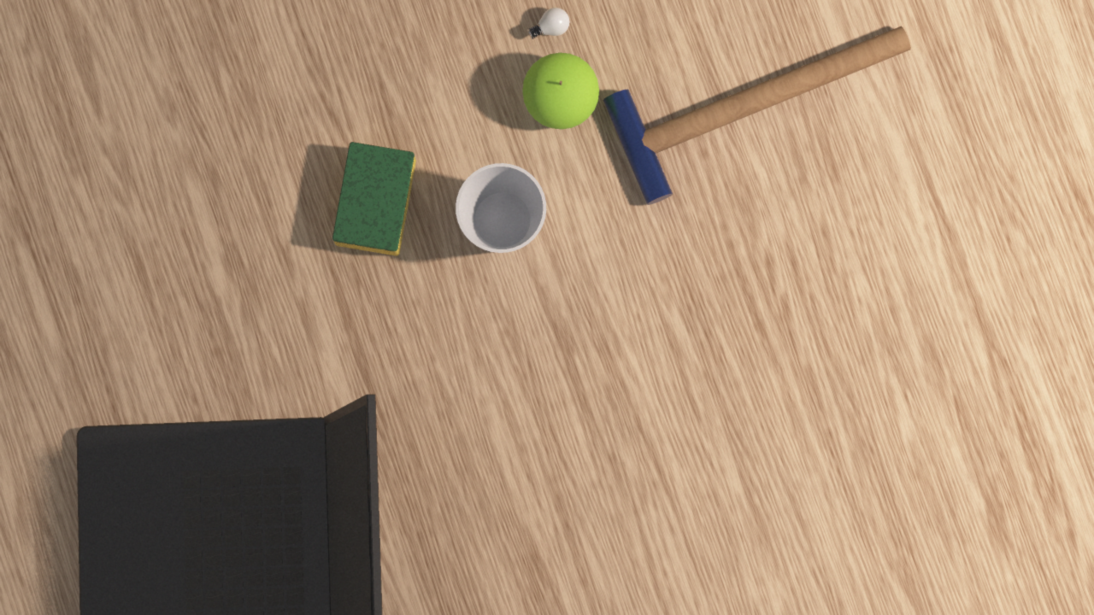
The camera sees the sponge at (x=373, y=198) at a depth of 9.0 ft.
The vector from the bulb at (x=550, y=24) to the cup at (x=501, y=207) has a length of 0.6 ft.
Judging by eye, the bulb at (x=550, y=24) is 9.1 ft from the camera.
The z-distance from the camera to the cup at (x=501, y=207) is 9.1 ft.
Along the camera's viewing axis, the hammer at (x=734, y=107) is 9.1 ft out.
From the viewpoint of this photo, point (x=336, y=516) is 8.8 ft away.
